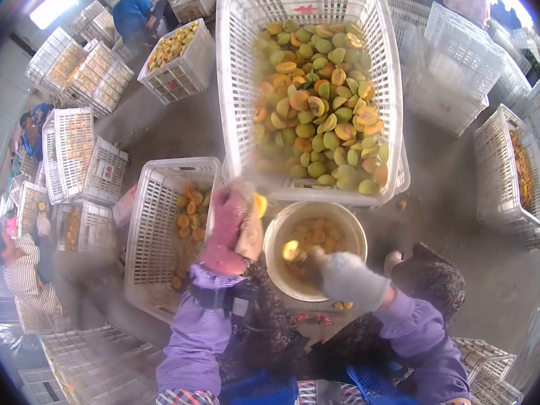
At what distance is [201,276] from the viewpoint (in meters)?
0.255

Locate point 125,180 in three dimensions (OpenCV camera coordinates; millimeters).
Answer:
(-884, -136, 1041)

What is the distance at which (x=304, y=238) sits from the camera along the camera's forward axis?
2.258 feet

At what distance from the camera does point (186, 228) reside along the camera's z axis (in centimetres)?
76.8

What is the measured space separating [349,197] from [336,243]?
28.7cm

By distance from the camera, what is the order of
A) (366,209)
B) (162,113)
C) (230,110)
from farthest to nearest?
(162,113)
(366,209)
(230,110)

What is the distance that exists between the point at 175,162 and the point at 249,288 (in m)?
0.511

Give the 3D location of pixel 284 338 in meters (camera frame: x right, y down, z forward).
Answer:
(0.030, 0.291, 0.373)

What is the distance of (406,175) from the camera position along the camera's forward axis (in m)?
0.446

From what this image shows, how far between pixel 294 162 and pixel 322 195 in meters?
0.165

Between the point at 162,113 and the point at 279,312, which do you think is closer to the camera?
the point at 279,312

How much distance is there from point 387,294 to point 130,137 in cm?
145.5

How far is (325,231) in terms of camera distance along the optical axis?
67.0 centimetres

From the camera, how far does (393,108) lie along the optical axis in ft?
1.071

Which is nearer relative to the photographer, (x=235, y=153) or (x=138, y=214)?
(x=235, y=153)

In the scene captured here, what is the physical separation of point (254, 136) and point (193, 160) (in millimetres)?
214

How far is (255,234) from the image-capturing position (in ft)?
0.898

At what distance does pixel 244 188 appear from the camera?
0.271m

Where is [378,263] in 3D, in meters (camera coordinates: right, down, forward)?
(0.465, 0.258, 0.771)

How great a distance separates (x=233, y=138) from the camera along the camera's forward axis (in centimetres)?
42.5

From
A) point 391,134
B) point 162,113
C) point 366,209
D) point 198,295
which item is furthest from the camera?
point 162,113

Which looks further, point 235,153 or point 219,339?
point 235,153

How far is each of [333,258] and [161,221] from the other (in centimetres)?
69.1
